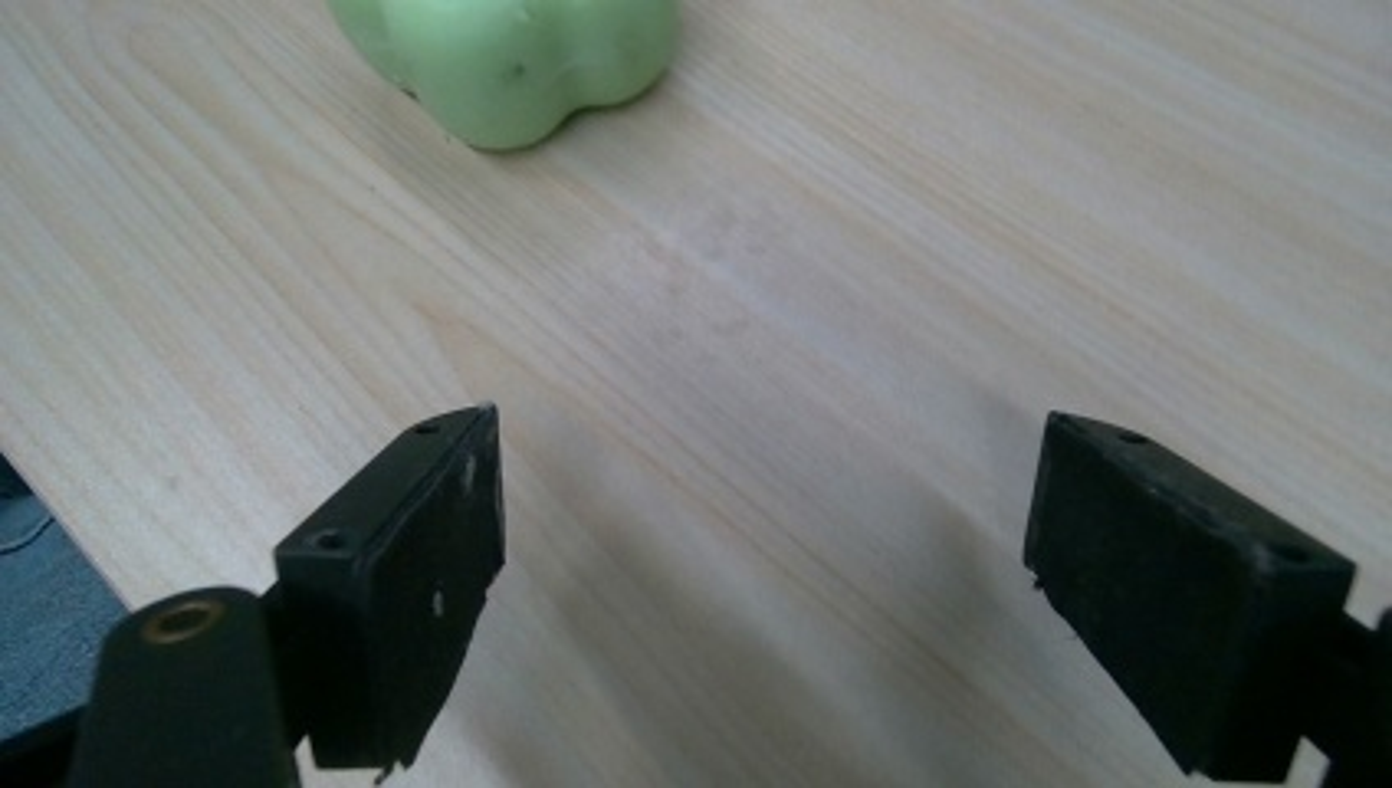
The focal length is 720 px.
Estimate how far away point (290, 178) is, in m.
0.14
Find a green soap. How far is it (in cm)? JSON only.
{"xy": [503, 64], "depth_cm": 11.8}
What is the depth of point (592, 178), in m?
0.14
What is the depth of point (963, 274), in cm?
13.1
